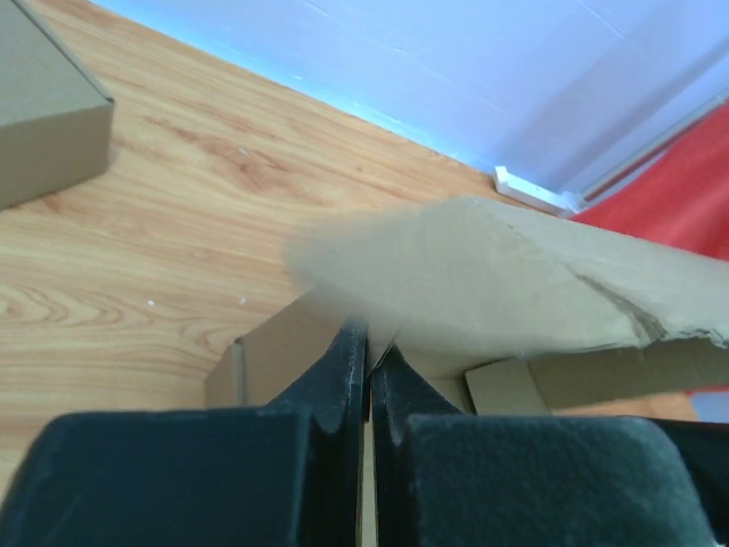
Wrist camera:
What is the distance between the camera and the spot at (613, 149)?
That's 0.701m.
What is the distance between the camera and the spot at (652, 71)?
That's 0.596m.
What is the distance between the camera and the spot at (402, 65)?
That's 0.538m.
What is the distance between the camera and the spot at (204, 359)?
That's 0.299m.
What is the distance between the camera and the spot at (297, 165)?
That's 0.455m.
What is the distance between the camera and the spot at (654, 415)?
That's 0.586m.
